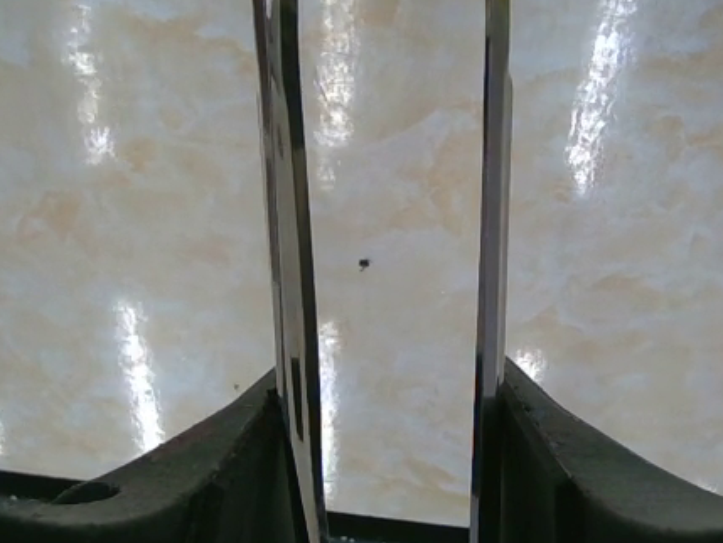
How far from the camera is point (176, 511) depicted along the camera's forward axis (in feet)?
0.212

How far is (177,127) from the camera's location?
0.257 m

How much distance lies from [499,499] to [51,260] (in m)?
0.251

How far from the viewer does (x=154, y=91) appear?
0.823ft

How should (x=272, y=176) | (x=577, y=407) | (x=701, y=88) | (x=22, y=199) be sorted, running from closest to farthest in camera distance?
(x=701, y=88) → (x=272, y=176) → (x=22, y=199) → (x=577, y=407)

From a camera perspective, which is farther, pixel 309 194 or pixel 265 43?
pixel 309 194

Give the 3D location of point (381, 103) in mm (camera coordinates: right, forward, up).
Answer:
(8, 242, 61)

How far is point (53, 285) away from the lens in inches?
12.17

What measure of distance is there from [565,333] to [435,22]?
14.6 cm

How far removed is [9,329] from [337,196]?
18.0 cm

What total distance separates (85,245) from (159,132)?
6.8 cm

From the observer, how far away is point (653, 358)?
0.954ft

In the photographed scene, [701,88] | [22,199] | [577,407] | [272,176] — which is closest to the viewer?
[701,88]

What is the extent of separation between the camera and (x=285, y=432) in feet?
0.343

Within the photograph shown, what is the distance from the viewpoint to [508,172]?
9.83 inches

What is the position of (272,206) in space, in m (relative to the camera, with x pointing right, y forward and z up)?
(-0.036, 0.271, 0.026)

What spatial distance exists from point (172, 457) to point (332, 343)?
22.1 cm

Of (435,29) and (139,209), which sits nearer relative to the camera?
(435,29)

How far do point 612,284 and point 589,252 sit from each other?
0.020m

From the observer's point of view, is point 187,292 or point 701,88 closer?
point 701,88

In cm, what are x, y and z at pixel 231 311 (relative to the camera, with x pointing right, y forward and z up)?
(-5.8, 30.5, -1.8)

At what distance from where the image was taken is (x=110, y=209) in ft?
0.927

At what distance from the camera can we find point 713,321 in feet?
0.904
